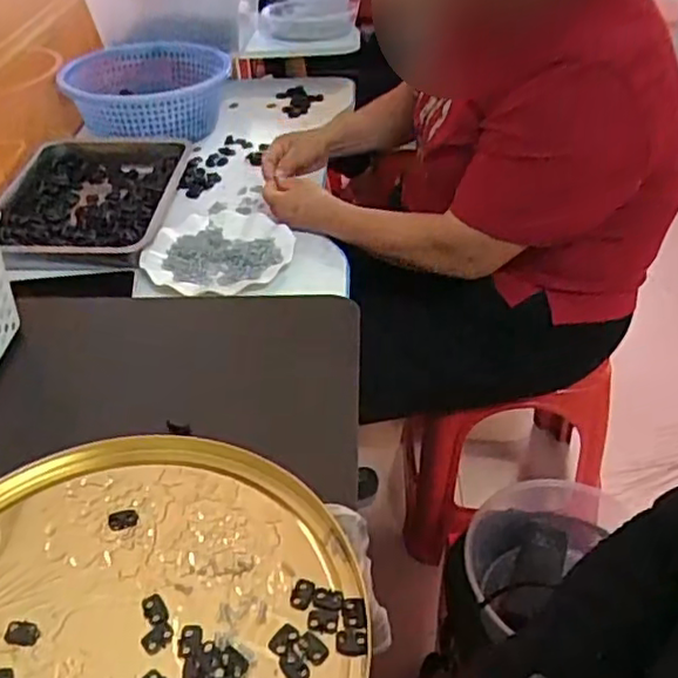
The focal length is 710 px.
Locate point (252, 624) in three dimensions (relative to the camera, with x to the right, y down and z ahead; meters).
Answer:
(-0.050, 0.167, 0.415)

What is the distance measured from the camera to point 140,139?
115.3 cm

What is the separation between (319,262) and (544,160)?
299mm

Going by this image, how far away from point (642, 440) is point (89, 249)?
174.0 centimetres

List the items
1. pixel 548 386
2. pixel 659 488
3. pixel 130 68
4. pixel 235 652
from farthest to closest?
pixel 659 488 → pixel 130 68 → pixel 548 386 → pixel 235 652

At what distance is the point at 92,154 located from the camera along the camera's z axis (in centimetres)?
113.5

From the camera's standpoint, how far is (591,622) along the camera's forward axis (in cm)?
41.9

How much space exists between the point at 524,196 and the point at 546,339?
0.234 metres

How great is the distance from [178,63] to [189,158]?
0.307m

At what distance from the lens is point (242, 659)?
0.396 m

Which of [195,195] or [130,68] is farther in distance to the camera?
[130,68]

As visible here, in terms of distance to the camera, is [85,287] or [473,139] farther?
[85,287]

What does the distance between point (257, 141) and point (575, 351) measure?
616 millimetres

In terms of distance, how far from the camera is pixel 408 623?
1.261m

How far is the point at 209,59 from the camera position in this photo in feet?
4.477

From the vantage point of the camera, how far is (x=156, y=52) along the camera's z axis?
135.4cm

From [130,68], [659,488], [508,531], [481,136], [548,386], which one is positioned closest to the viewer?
[481,136]

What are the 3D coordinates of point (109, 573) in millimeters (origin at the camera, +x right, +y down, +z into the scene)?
(-144, 147, 445)

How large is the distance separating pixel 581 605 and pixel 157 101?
95.0cm

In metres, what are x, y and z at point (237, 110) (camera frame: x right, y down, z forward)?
(-0.183, -0.411, 1.277)

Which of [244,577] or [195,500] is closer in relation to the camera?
[244,577]

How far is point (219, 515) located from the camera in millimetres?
474

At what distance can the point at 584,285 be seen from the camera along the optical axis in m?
0.911
